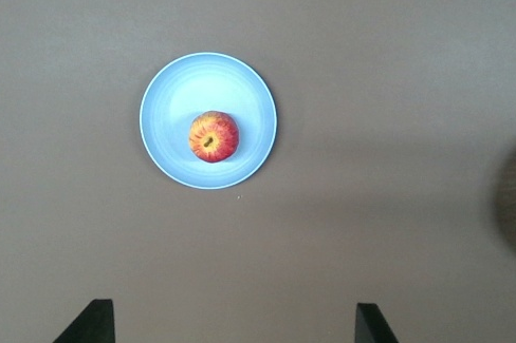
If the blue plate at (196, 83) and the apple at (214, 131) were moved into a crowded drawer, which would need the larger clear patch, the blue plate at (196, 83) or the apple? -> the blue plate
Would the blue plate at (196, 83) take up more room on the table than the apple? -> yes
